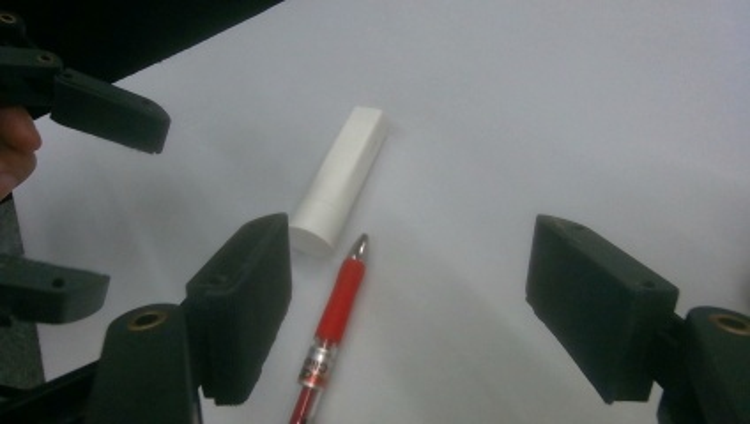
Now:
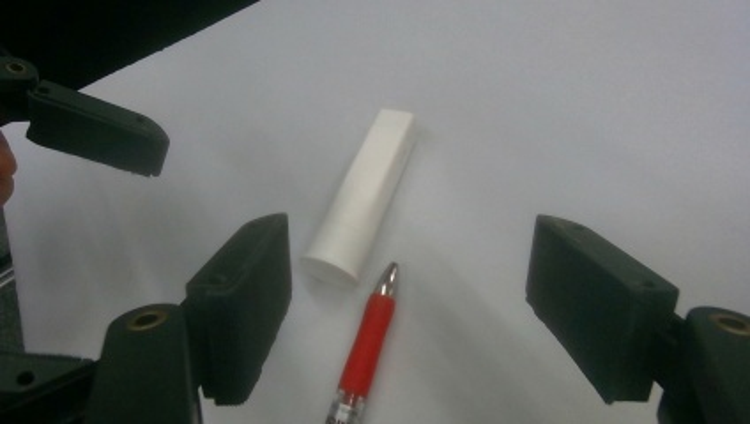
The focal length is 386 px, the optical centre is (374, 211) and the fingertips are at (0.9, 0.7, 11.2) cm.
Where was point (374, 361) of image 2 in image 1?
[346, 313]
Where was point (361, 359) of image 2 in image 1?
[335, 312]
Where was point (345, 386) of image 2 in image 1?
[321, 334]
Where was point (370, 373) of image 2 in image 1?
[343, 324]
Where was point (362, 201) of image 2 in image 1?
[338, 183]
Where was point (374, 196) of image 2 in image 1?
[348, 179]
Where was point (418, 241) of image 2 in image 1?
[387, 216]
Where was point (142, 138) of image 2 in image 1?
[147, 117]
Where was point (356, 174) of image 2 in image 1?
[332, 161]
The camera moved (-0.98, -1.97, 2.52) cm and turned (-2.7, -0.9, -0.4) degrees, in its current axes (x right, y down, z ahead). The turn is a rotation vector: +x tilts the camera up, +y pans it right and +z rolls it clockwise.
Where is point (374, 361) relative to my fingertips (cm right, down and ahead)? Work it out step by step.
Same point in image 1: (346, 313)
Lens distortion: small
With the camera's turn undone = (346, 313) rotated by (2.7, 0.9, 0.4) degrees = (352, 293)
Parallax in y = 293 − 361 = -68 px
Pixels from centre = 293 − 211 = 82 px
Depth = (focal length × move down − pixels from centre × move ahead) / parallax = (386 × (-1.97) − 82 × 2.52) / (-68) = (-760.42 − 206.64) / (-68) = -967.06 / (-68) = 14.2 cm
Right of the camera = (x − centre x) × depth / focal length = (374 − 374) × 14.2 / 386 = 0.0 cm
Down from the camera = (y − centre y) × depth / focal length = (361 − 211) × 14.2 / 386 = 5.5 cm
Offset = (right, down, depth) − fingertips = (0.0, 5.5, 14.2) − (0.9, 0.7, 11.2) = (-0.9, 4.8, 3.0) cm
Between the fingers? no
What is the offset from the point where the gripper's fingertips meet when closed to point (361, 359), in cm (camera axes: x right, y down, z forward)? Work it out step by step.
Same point in image 1: (335, 312)
Lens distortion: small
With the camera's turn undone = (335, 312) rotated by (2.7, 0.9, 0.4) degrees = (341, 292)
Parallax in y = 292 − 359 = -67 px
Pixels from centre = 292 − 211 = 81 px
Depth = (focal length × move down − pixels from centre × move ahead) / parallax = (386 × (-1.97) − 81 × 2.52) / (-67) = (-760.42 − 204.12) / (-67) = -964.54 / (-67) = 14.4 cm
Right of the camera = (x − centre x) × depth / focal length = (361 − 374) × 14.4 / 386 = -0.5 cm
Down from the camera = (y − centre y) × depth / focal length = (359 − 211) × 14.4 / 386 = 5.5 cm
Offset = (right, down, depth) − fingertips = (-0.5, 5.5, 14.4) − (0.9, 0.7, 11.2) = (-1.4, 4.8, 3.2) cm
Between the fingers? no
